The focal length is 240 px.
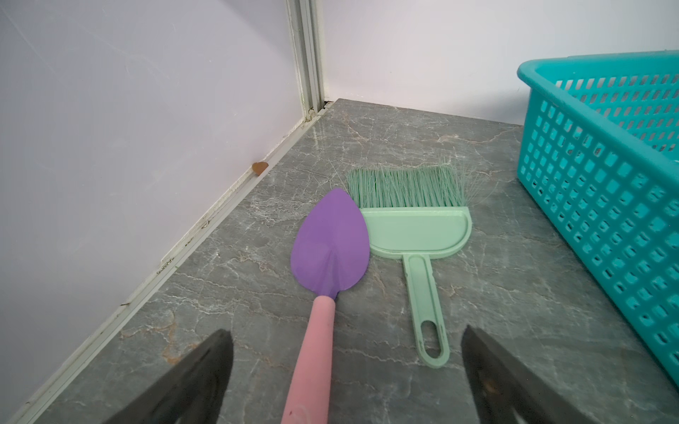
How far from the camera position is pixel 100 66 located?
0.20 metres

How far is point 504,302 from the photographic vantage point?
187mm

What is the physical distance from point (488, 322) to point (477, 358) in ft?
0.38

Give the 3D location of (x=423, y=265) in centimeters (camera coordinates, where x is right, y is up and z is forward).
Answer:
(7.0, -4.7, 20.8)

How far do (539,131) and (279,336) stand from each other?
11.03 inches

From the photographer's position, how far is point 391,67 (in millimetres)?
411

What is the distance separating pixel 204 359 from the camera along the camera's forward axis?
7.8 cm

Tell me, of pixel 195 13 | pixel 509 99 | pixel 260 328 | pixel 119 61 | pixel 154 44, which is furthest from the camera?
pixel 509 99

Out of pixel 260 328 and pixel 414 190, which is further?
pixel 414 190

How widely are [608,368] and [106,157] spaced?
1.357 ft

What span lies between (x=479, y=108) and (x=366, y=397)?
417mm

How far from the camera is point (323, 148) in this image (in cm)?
33.9

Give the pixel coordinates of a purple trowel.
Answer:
(331, 241)

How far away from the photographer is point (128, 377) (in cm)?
16.7

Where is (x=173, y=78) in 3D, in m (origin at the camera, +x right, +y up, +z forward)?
(-0.178, 0.128, 0.250)

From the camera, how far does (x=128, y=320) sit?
0.19 m

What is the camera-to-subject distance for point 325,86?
477 millimetres

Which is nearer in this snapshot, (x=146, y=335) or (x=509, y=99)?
(x=146, y=335)
